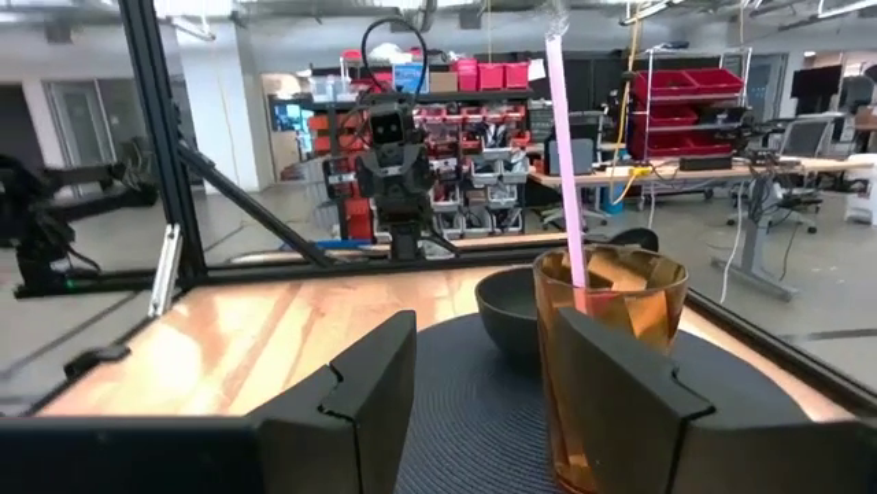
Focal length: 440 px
**How far off are the gripper fingertips from the cup seen at column 632, row 297 in cm? Answer in JSON.**
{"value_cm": 15.7}

